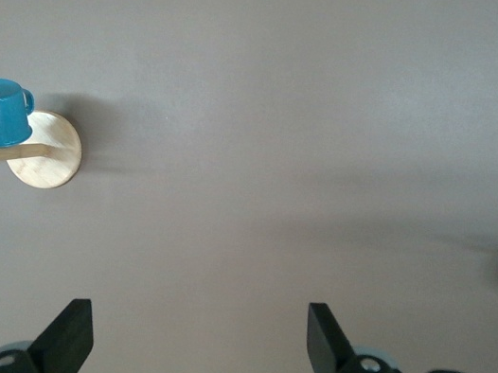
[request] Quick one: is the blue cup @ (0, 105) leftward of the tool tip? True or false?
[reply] True.
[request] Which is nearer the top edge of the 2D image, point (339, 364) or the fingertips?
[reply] The fingertips.
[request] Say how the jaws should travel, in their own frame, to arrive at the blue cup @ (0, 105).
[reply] 27.4 cm left / 13.6 cm up / 31.1 cm forward.
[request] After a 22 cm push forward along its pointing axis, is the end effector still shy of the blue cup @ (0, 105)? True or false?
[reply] True.
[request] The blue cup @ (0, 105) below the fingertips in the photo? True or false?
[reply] False.
